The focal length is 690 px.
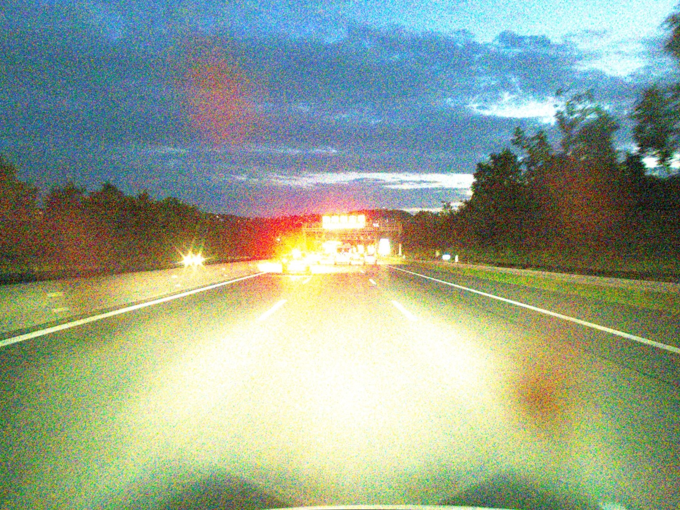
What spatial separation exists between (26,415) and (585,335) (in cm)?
1029

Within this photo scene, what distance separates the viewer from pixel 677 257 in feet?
96.1

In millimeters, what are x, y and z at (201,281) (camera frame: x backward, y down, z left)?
(-29249, 1092, 5845)

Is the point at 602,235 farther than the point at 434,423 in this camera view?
Yes

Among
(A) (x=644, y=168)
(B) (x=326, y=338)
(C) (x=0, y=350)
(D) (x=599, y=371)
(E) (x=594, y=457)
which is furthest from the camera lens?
(A) (x=644, y=168)

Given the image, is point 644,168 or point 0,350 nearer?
point 0,350

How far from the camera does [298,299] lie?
72.1 ft

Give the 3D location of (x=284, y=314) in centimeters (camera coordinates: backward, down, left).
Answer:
(-1673, 137, 133)

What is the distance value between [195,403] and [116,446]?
5.21ft

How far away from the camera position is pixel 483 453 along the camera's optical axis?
17.3 feet

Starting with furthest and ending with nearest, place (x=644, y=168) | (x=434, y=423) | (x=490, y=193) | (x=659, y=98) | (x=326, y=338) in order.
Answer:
(x=490, y=193), (x=644, y=168), (x=659, y=98), (x=326, y=338), (x=434, y=423)

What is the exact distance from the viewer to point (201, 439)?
5618 millimetres

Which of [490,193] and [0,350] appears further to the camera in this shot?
[490,193]

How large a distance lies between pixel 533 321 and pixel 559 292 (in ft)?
40.2

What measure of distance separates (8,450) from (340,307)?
13542 millimetres

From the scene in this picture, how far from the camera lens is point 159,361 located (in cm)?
940

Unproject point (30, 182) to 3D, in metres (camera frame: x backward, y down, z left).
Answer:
(-67.57, -6.69, 30.00)

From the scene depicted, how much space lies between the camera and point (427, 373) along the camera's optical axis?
8.72m

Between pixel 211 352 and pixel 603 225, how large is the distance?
32.1 m

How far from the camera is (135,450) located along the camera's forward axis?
5.28 m

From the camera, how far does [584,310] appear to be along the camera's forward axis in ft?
61.4

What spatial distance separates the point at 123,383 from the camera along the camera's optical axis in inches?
314

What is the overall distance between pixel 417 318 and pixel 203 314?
504cm
